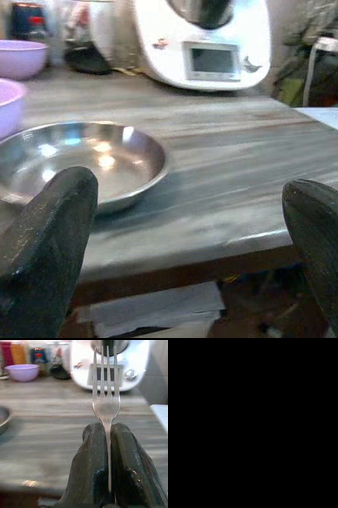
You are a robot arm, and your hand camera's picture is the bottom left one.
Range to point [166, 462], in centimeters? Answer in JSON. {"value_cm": 22.0}
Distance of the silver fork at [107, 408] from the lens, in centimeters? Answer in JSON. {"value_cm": 11.7}
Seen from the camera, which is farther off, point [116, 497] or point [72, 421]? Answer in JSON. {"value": "point [72, 421]"}
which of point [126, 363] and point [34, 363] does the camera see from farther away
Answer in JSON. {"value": "point [34, 363]"}
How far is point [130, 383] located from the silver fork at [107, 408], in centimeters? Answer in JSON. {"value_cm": 40.9}
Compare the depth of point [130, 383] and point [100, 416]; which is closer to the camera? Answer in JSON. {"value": "point [100, 416]"}
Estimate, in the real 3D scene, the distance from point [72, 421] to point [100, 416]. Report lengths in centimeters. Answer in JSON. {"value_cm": 22.8}
